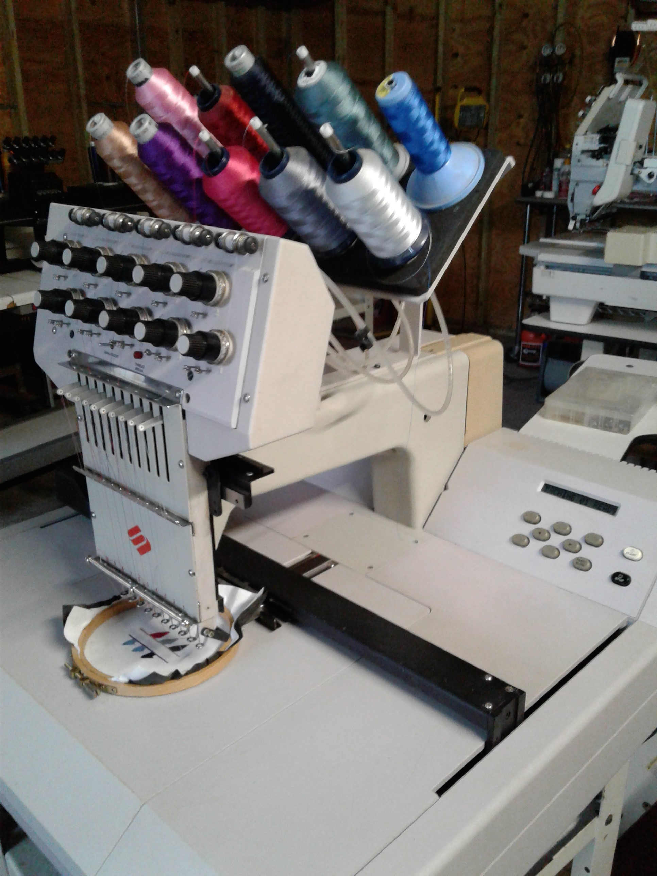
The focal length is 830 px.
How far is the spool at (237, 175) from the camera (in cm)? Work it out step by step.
Edges: (204, 128), (252, 232)
Actual span: about 12.4 cm
Span in the image = sqrt((252 - 204)^2 + (232 - 128)^2) = 115 px
Depth = focal length * actual span / span in the image = 830 * 12.4 / 115 = 89.5 cm
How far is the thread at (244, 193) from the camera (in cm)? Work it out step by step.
Edges: (222, 146), (263, 234)
Actual span: about 10.6 cm
Span in the image = sqrt((263 - 222)^2 + (234 - 146)^2) = 97 px
Depth = focal length * actual span / span in the image = 830 * 10.6 / 97 = 90.7 cm
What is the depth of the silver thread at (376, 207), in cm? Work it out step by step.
Edges: (337, 156), (413, 257)
Actual span: about 12.1 cm
Span in the image = sqrt((413 - 337)^2 + (257 - 156)^2) = 126 px
Depth = focal length * actual span / span in the image = 830 * 12.1 / 126 = 79.7 cm
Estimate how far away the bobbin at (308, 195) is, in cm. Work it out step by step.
Edges: (249, 121), (352, 244)
Actual span: about 16.3 cm
Span in the image = sqrt((352 - 249)^2 + (244 - 121)^2) = 160 px
Depth = focal length * actual span / span in the image = 830 * 16.3 / 160 = 84.6 cm
